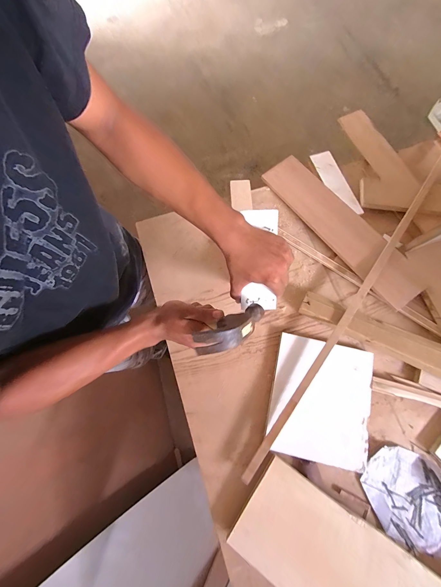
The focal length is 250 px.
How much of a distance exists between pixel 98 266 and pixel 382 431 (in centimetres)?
64.9

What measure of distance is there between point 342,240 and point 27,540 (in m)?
1.199

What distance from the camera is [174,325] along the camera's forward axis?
39.6cm

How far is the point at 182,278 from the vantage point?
615 mm

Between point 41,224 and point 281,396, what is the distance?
0.509 meters

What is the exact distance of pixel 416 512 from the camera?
18.89 inches

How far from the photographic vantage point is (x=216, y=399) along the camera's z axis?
540mm

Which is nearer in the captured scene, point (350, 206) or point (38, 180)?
point (38, 180)

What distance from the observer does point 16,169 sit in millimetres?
240

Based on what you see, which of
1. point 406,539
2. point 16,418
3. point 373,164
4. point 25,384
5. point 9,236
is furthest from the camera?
point 16,418

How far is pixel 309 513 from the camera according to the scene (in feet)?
1.493

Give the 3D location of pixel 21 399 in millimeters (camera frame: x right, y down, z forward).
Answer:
(-261, 140, 325)

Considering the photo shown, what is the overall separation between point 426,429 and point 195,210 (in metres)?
0.638

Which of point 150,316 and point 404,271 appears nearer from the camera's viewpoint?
point 150,316

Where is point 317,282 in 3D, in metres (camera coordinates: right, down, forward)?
(0.241, -0.027, 0.613)

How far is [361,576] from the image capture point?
42.1cm

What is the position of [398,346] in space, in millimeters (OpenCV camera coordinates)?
(371, 111, 518)

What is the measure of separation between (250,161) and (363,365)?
5.136ft

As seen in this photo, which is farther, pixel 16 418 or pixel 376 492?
pixel 16 418

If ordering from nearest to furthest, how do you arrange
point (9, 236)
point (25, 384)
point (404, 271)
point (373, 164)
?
point (9, 236) < point (25, 384) < point (404, 271) < point (373, 164)

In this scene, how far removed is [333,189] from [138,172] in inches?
21.02

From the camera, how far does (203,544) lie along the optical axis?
41.92 inches

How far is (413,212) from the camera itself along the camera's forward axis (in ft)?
2.084
